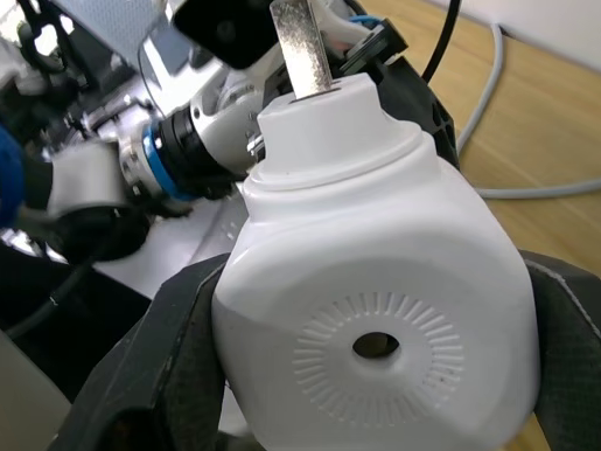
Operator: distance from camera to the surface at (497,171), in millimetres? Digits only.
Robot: 369
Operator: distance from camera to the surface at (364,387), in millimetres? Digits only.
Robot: 84
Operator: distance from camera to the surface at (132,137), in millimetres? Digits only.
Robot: 328
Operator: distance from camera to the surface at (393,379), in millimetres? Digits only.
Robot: 83
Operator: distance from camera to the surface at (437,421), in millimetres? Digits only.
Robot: 85
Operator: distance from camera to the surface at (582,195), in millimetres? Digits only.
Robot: 313
